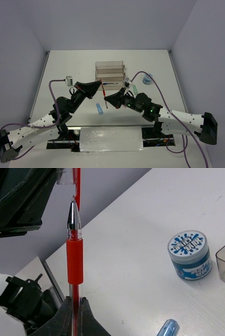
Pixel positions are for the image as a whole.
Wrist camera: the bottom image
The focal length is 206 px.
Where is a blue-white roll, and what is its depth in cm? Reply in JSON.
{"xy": [190, 255], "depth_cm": 33.7}
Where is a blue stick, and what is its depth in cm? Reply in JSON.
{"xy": [166, 331], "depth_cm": 34.5}
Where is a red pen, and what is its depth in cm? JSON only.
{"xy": [73, 259], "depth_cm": 12.6}
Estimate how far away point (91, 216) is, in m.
0.745
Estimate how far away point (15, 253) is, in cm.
71.4
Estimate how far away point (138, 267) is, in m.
0.474
